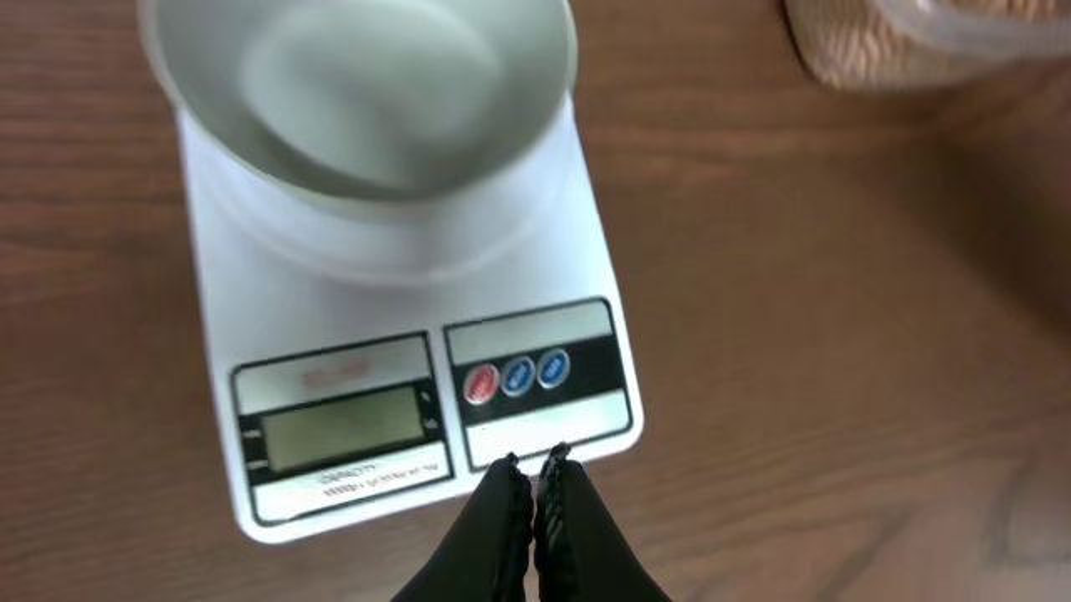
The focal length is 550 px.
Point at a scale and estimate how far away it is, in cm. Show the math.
Pixel: (419, 335)
Edges: (206, 331), (610, 262)
Span in the image = sqrt((610 - 206)^2 + (331 - 262)^2) = 410 px
Real span: about 15.1 cm
Depth = focal length * real span / span in the image = 550 * 15.1 / 410 = 20.3 cm
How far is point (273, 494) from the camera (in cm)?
18.3
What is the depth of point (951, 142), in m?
0.323
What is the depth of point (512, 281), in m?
0.214
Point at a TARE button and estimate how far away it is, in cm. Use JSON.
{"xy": [519, 373], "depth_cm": 21.0}
